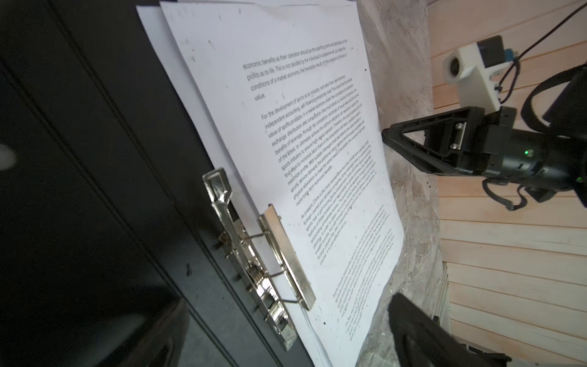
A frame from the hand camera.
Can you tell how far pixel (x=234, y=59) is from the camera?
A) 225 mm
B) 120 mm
B)
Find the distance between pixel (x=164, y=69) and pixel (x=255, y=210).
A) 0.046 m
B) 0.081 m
B)
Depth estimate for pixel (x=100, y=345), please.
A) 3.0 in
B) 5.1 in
A)
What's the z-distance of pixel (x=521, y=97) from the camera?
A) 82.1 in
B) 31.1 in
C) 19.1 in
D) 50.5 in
C)
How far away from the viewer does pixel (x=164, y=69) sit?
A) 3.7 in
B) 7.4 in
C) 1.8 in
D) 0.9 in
A)
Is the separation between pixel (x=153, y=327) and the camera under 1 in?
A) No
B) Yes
A)
